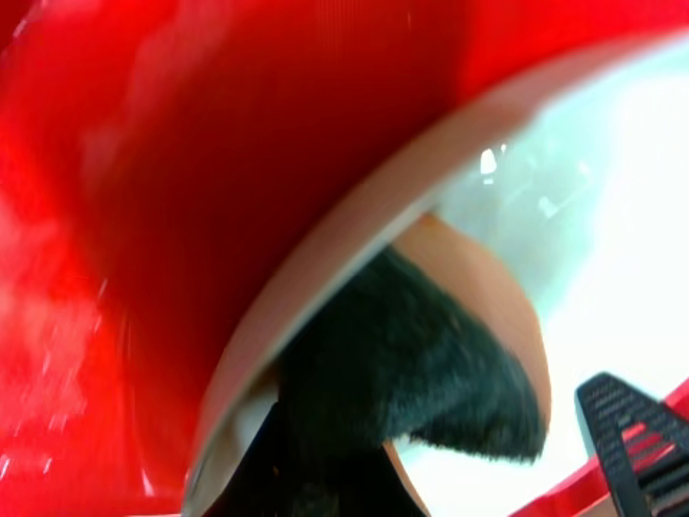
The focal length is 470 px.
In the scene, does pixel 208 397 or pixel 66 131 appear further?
pixel 208 397

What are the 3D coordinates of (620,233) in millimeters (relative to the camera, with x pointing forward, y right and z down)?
(128, 74, -7)

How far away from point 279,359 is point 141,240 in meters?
0.03

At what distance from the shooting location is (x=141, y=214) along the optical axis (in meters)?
0.07

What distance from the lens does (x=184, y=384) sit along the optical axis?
9.1 cm

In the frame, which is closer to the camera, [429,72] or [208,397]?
[429,72]

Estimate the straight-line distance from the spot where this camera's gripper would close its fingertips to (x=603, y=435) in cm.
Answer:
14.5

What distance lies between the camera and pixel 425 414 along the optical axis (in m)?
0.08

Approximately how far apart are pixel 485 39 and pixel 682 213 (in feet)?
0.32

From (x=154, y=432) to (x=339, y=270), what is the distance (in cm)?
5.6

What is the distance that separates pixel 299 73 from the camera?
6.3 centimetres

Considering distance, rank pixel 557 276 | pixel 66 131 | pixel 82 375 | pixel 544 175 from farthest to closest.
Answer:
pixel 557 276 > pixel 544 175 > pixel 82 375 > pixel 66 131

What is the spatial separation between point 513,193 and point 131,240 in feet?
0.24

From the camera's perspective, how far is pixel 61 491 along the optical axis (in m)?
0.09

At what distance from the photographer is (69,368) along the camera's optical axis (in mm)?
76

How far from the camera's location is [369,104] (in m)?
0.07

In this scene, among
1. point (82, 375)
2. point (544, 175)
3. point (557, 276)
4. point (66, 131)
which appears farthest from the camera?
point (557, 276)

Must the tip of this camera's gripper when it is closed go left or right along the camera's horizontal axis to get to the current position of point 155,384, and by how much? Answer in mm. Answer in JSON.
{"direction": "left", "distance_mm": 30}

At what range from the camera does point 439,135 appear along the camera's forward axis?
0.265 feet

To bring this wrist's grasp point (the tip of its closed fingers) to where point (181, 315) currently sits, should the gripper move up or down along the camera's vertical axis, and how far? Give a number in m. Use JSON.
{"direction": "up", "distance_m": 0.024}

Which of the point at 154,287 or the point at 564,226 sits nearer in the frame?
the point at 154,287

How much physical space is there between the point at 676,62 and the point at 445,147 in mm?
53

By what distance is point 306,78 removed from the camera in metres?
0.06

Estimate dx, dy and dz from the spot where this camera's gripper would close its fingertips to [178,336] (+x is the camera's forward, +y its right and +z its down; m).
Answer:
(-0.012, -0.024, -0.020)

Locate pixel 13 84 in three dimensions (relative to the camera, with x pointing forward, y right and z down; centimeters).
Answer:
(5.0, -3.7, -1.9)

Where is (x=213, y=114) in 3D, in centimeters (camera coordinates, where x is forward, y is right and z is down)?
(6.2, -1.8, -1.9)
